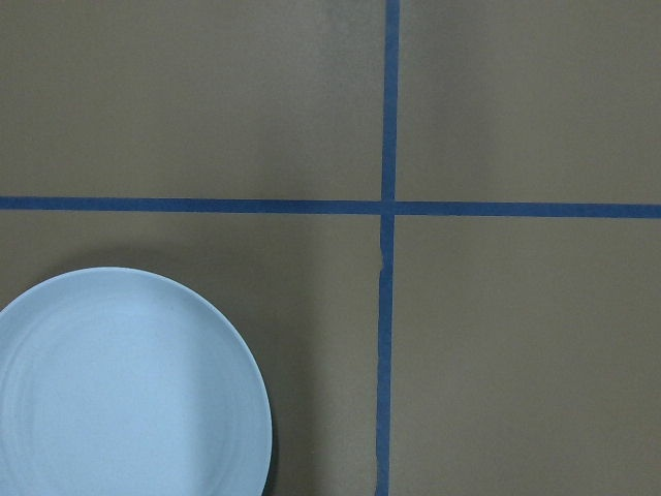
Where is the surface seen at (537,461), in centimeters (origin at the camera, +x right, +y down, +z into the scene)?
(14.9, 15.6, 34.5)

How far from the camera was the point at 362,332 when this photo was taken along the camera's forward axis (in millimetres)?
353

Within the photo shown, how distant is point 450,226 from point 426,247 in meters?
0.02

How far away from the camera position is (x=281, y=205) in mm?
357

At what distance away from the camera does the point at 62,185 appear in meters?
0.37

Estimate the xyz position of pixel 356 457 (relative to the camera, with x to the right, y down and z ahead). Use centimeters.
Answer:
(1.8, 15.5, 35.2)

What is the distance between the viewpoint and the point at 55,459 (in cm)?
35.8

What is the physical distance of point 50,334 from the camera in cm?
35.5

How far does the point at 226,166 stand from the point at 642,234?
30.8 centimetres

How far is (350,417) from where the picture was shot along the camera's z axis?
13.89 inches

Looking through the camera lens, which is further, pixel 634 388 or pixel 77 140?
pixel 77 140

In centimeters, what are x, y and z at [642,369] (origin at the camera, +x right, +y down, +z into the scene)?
(22.4, 8.9, 34.3)

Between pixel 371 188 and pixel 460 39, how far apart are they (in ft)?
0.42

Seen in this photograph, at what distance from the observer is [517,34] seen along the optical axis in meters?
0.35

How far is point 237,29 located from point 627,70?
0.29m

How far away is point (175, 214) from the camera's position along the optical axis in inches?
14.23

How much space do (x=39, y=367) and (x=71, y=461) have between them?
0.07m

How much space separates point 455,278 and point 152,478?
0.27 meters

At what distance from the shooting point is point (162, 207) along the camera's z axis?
14.24 inches

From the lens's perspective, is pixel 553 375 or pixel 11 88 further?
pixel 11 88
